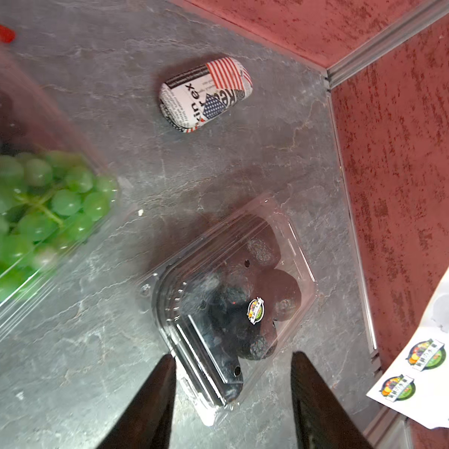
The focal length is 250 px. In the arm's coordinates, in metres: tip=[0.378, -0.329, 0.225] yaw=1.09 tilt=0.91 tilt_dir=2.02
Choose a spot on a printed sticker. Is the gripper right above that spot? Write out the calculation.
Printed sticker: pixel (427, 357)
Going straight down, the gripper lands at: (110, 313)
Offset right in the image ≈ 0.124 m
Offset up in the image ≈ -0.013 m
Image right, in the arm's axes = (cos(yaw), sin(yaw)) = (cos(1.09), sin(1.09)) = (0.462, 0.887)
Image up, in the arm's axes = (-sin(yaw), cos(yaw)) = (-0.887, 0.462)
Move = offset right × image right + offset up × image up = 0.124 × (0.462, 0.887) + (-0.013) × (-0.887, 0.462) = (0.069, 0.104) m
Target = tip + move = (0.378, -0.329) + (0.069, 0.104) = (0.447, -0.225) m
Length of the move = √(0.069² + 0.104²) = 0.125 m
Lined up (within 0.02 m)? 0.125 ≥ 0.02, so no
